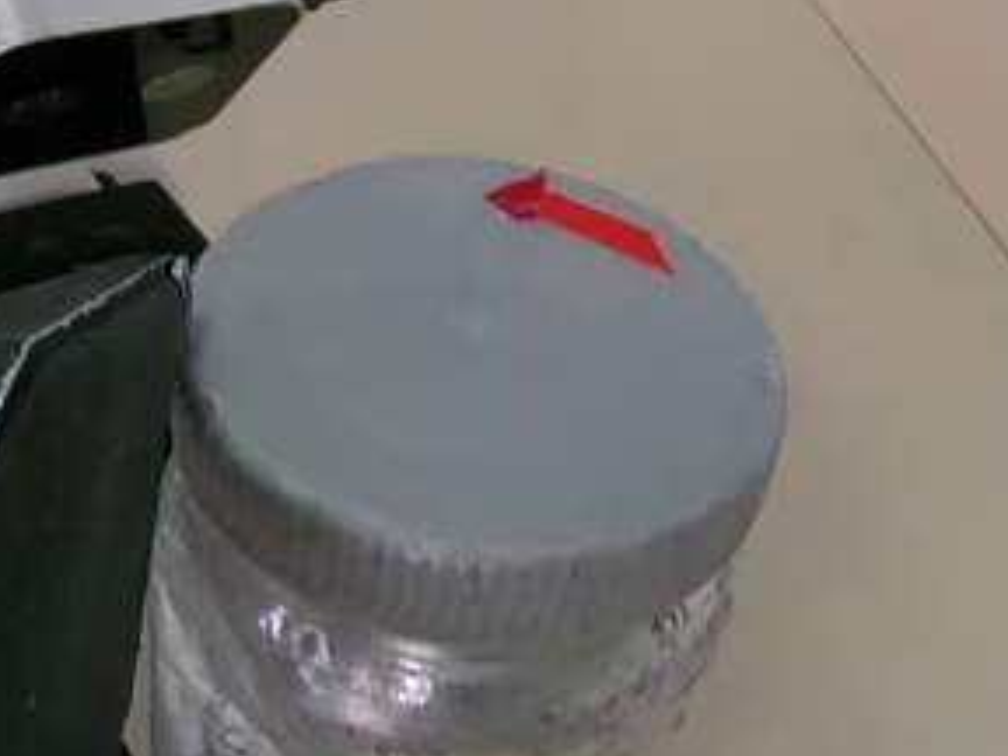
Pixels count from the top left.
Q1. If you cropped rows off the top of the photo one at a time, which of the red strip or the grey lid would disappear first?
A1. the red strip

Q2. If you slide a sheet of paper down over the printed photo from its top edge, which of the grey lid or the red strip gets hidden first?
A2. the red strip

